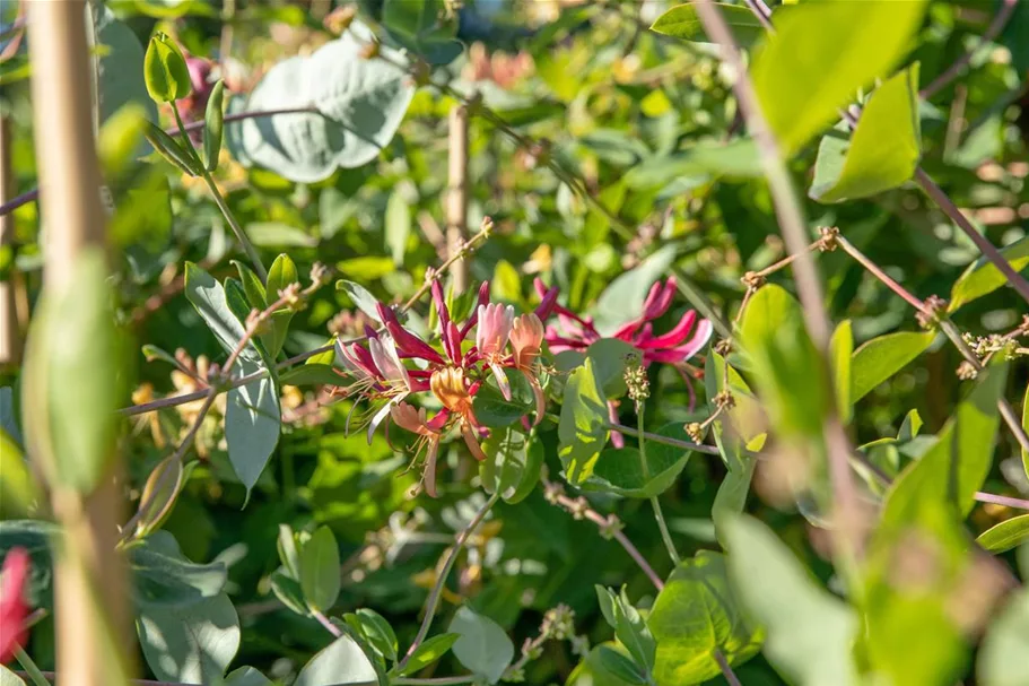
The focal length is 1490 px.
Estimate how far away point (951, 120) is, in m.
0.964
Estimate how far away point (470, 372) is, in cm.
56.7
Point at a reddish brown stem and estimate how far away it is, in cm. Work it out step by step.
Location: (880, 274)
Edge pixels: (836, 237), (923, 310)
Size in the image = √((923 − 836)² + (310 − 237)²) = 114 px
True size ≈ 4.2 cm
Distance from the camera = focal length × true size / size in the image = 1490 × 4.2 / 114 = 54.9 cm
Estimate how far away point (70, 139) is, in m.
0.364
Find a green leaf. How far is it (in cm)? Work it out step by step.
Location: (73, 376)
Edge pixels: (69, 485), (80, 252)
Size in the image = √((80 − 69)² + (485 − 252)²) = 233 px
True size ≈ 5.6 cm
Distance from the camera = focal length × true size / size in the image = 1490 × 5.6 / 233 = 35.8 cm
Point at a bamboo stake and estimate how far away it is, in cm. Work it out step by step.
Location: (458, 194)
Edge pixels: (458, 106), (458, 292)
Size in the image = 292 − 106 = 186 px
True size ≈ 10.9 cm
Distance from the camera = focal length × true size / size in the image = 1490 × 10.9 / 186 = 87.3 cm
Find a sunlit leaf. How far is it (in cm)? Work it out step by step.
Location: (873, 145)
Edge pixels: (827, 201), (917, 63)
Size in the image = √((917 − 827)² + (201 − 63)²) = 165 px
True size ≈ 4.8 cm
Distance from the camera = focal length × true size / size in the image = 1490 × 4.8 / 165 = 43.3 cm
